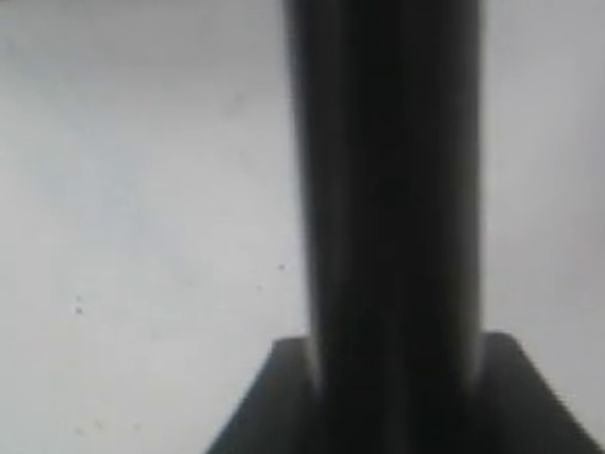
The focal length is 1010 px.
Could you check which is nearer to the camera, the point at (40, 434) or the point at (375, 274)?

The point at (375, 274).

Which of the point at (91, 206) and the point at (363, 192) is at the front, depth-wise?

The point at (363, 192).

Tell me how far into the scene the point at (266, 163) sits, measured from the camera.

Approx. 15.0 cm.

From the camera, how far is the point at (223, 233)?

Approx. 15.8 cm.

How far is the point at (591, 247) from where the picture was taken?

Approx. 14.3 cm.

